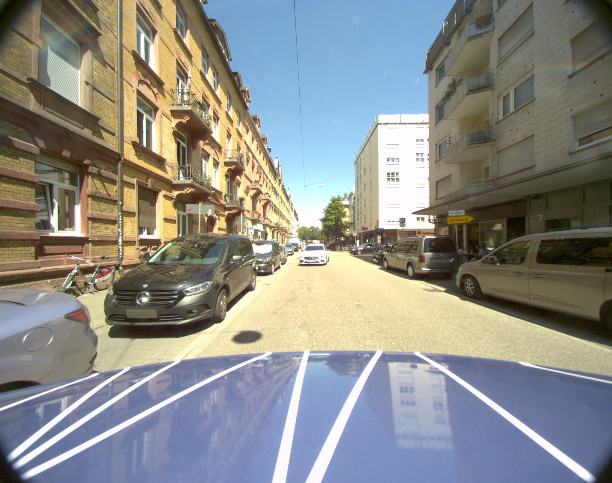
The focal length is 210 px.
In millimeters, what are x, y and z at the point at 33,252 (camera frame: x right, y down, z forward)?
(-6724, 216, 5280)

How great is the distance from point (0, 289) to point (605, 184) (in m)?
16.8

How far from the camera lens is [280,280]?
9571 mm

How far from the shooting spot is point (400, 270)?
10314mm

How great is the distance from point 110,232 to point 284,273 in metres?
7.36

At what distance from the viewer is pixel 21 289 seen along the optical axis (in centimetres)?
494

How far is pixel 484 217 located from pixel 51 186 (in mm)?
15900

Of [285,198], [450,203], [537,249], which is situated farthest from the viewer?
[285,198]

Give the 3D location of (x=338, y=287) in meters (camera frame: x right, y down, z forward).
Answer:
(1.16, 1.60, 7.91)

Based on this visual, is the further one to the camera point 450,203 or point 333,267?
point 333,267

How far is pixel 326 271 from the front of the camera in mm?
12115

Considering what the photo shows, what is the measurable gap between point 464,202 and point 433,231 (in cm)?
2326

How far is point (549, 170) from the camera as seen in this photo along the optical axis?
327 inches

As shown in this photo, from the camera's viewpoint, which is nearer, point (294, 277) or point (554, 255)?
point (554, 255)

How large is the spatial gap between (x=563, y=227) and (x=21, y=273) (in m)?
17.2

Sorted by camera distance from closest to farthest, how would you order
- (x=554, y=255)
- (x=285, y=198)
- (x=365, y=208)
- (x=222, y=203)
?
(x=554, y=255), (x=222, y=203), (x=365, y=208), (x=285, y=198)

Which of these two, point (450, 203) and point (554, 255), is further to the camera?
point (450, 203)

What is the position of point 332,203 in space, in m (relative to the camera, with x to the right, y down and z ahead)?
(6.24, -10.00, 52.94)

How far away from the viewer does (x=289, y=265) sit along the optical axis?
16023mm

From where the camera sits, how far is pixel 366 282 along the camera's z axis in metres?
8.98

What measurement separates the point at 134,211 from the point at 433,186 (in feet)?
59.7

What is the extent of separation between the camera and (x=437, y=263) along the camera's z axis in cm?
822

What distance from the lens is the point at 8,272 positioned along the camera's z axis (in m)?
4.73
